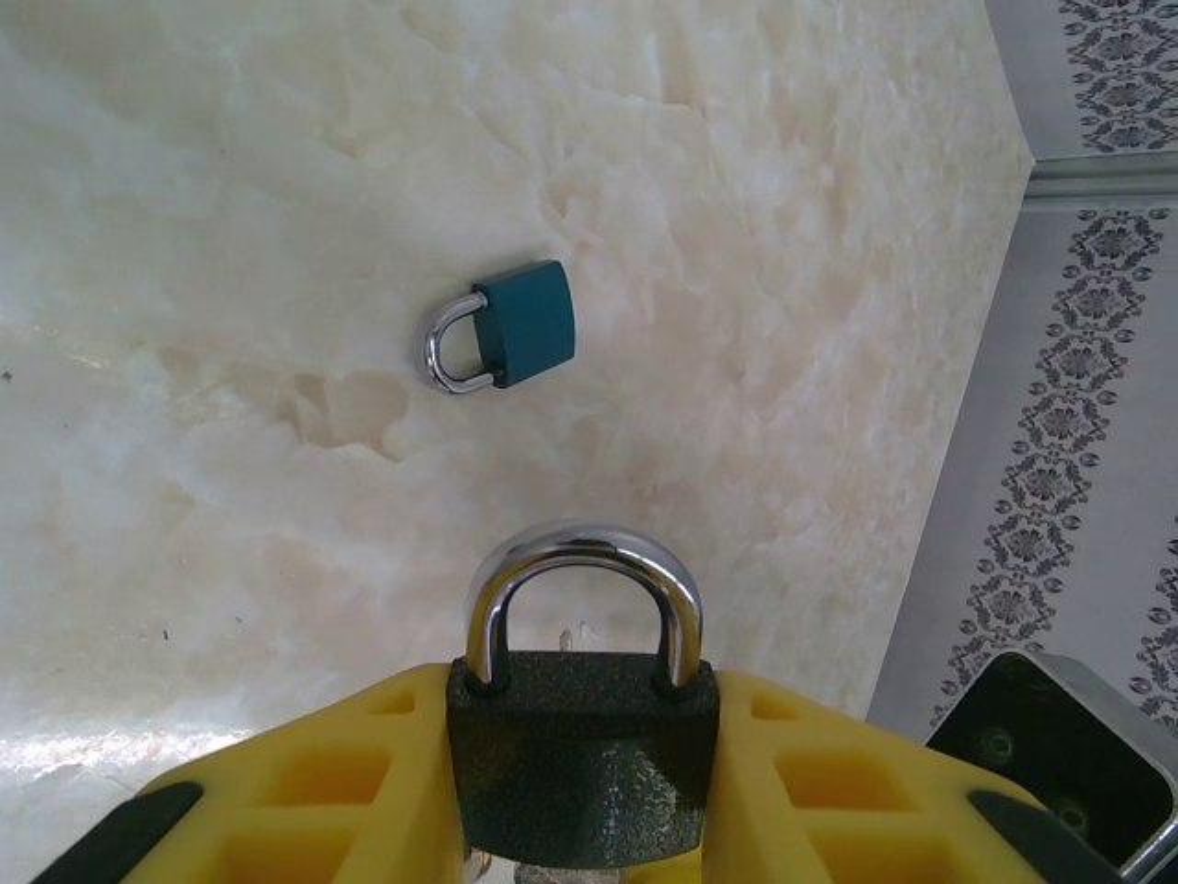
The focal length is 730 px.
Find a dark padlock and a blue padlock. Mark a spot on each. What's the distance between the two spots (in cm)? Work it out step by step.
Dark padlock: at (582, 754), depth ~ 8.0 cm
Blue padlock: at (521, 308), depth ~ 24.7 cm
Difference across the image ~ 8.4 cm
Depth difference = 24.7 - 8.0 = 16.7 cm
Straight-line distance = sqrt(difference across the image**2 + depth difference**2) = sqrt(8.4**2 + 16.7**2) = 18.7 cm
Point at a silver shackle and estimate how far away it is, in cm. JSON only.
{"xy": [558, 544], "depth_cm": 7.9}
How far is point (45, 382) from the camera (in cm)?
16.7
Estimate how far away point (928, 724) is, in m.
0.678
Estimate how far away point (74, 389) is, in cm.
17.1
